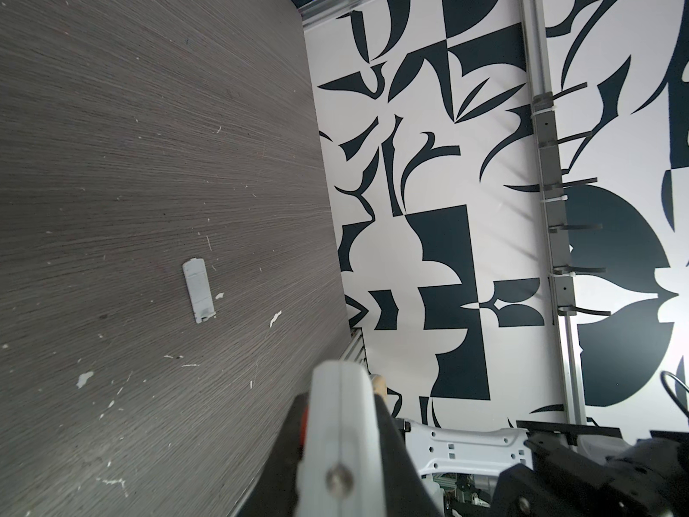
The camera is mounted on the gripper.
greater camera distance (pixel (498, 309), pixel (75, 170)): Pixel (498, 309)
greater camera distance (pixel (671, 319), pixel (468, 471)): Pixel (671, 319)
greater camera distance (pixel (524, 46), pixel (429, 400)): Pixel (429, 400)
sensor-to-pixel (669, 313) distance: 22 inches
